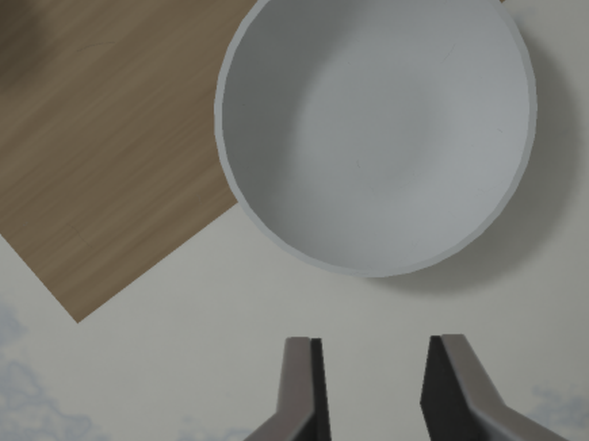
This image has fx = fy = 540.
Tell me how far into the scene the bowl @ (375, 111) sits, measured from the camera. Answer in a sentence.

The bowl @ (375, 111) sits about 0.233m away.

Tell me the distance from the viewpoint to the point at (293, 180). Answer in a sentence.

That's 0.234m.

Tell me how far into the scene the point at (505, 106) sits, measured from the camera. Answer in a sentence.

The depth is 0.217m.

